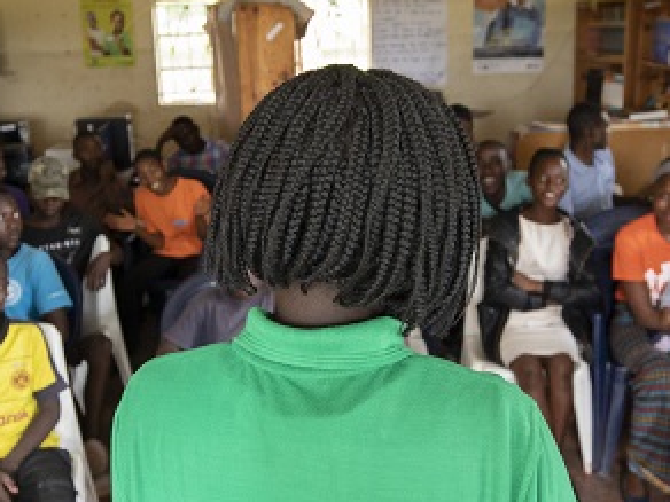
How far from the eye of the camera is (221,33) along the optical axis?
3.65 metres

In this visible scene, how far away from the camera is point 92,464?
2969 millimetres

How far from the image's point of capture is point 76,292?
3.50 m

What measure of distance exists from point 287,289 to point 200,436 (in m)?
0.16

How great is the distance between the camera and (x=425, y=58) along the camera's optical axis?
23.2ft

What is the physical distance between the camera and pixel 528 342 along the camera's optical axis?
3386 mm

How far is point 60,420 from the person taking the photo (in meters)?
2.58

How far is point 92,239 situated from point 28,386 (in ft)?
4.98

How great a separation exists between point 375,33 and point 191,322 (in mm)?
4561

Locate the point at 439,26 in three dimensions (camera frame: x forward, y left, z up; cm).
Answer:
(702, -88, 191)

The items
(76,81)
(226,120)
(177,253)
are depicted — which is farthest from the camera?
(76,81)

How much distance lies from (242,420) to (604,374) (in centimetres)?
286

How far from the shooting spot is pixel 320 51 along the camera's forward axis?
714 cm

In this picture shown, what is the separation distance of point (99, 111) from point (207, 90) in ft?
3.07

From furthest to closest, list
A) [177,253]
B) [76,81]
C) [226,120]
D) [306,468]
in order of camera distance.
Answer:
1. [76,81]
2. [177,253]
3. [226,120]
4. [306,468]

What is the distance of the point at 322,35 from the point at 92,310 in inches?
160

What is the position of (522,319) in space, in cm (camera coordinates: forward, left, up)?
(347, -78, -29)

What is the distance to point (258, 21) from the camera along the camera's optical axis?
3.27 metres

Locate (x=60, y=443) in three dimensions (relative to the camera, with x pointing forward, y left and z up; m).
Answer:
(2.58, 0.85, -0.60)

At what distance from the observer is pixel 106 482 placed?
2964mm

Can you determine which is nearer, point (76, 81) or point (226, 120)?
point (226, 120)

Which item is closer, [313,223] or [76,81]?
[313,223]

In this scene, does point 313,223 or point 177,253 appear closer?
point 313,223
